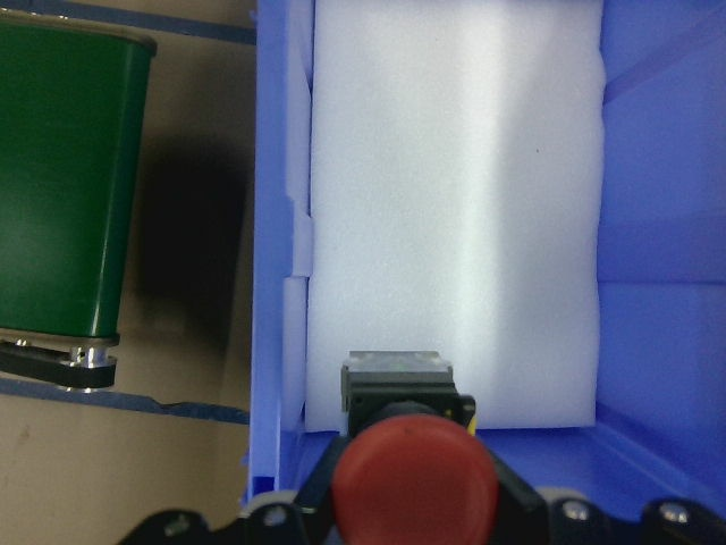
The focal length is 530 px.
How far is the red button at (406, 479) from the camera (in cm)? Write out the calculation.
Actual size ≈ 3.9 cm
Edge pixels: (332, 479), (496, 479)
Apparent size = 496 − 332 = 164 px
Distance = focal length × actual size ÷ apparent size = 530 × 3.9 ÷ 164 = 12.6 cm
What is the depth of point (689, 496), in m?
0.237
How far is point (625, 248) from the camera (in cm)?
28.6
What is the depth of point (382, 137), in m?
0.305
